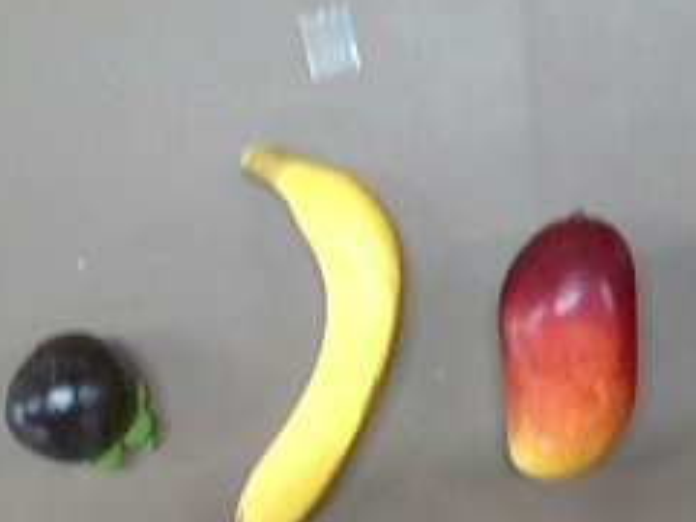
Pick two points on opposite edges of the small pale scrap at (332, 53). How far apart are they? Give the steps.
True span ≈ 3.4 cm
Opposite edges: (322, 7), (338, 78)
Apparent span = √((338 - 322)² + (78 - 7)²) = 73 px
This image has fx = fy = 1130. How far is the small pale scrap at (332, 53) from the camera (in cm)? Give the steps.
Depth = focal length × true span / apparent span = 1130 × 3.4 / 73 = 52.6 cm
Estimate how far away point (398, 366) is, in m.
0.555
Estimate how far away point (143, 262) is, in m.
0.553
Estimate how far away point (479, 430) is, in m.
0.558
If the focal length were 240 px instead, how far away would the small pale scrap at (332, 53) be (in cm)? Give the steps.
Depth = focal length × true span / apparent span = 240 × 3.4 / 73 = 11.2 cm
